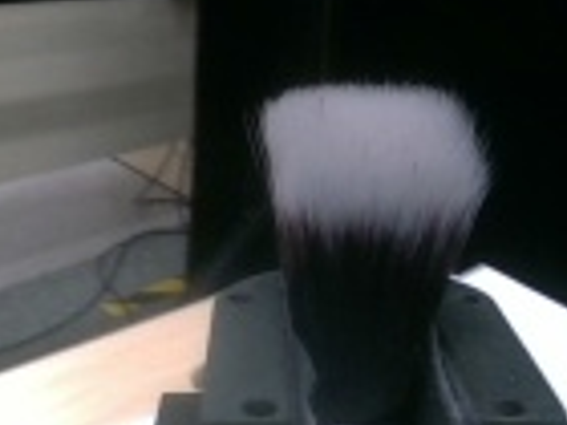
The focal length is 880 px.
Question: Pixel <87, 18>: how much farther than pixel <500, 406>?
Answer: 165 centimetres

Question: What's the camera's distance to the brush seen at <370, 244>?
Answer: 8 centimetres

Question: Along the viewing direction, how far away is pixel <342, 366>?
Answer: 8 centimetres

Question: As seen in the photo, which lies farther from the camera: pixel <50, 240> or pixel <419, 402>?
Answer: pixel <50, 240>

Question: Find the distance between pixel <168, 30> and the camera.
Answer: 189 centimetres

